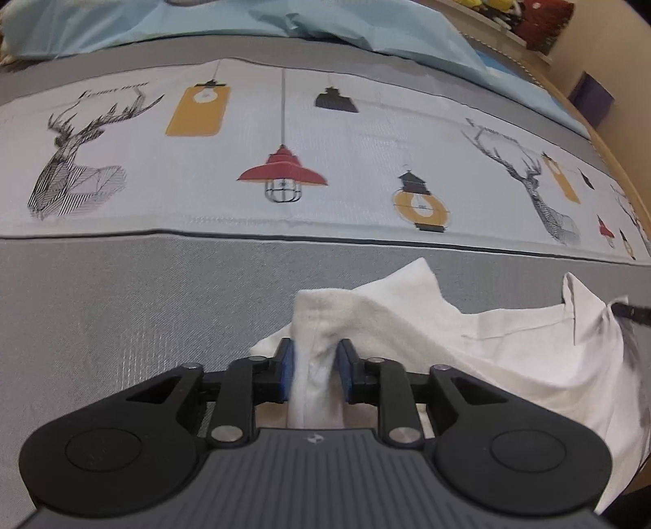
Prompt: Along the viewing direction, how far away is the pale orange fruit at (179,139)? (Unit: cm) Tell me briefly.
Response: I can't tell, because I don't see any pale orange fruit.

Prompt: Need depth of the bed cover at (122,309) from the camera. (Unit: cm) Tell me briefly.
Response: The depth is 17.8 cm.

